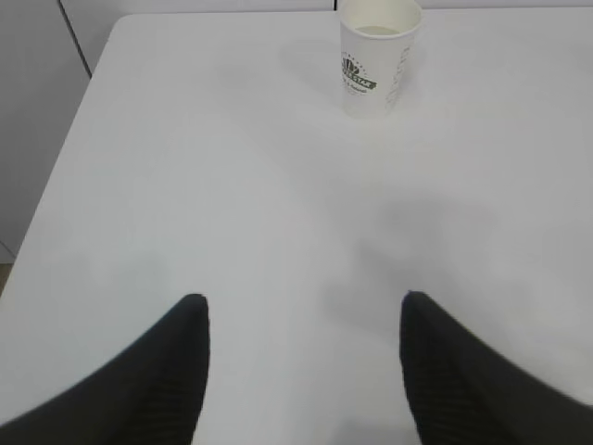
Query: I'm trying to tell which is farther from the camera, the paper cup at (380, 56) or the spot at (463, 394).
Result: the paper cup at (380, 56)
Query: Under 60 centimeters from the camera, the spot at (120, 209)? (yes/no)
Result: yes
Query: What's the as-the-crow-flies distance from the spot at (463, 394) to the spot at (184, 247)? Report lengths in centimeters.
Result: Straight line: 36.1 centimeters.
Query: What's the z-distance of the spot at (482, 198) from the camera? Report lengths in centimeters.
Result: It's roughly 45.3 centimeters from the lens.
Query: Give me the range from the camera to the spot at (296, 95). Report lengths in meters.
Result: I'd say 0.558 meters.
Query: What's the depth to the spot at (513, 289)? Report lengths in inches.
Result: The camera is 15.3 inches from the spot at (513, 289).
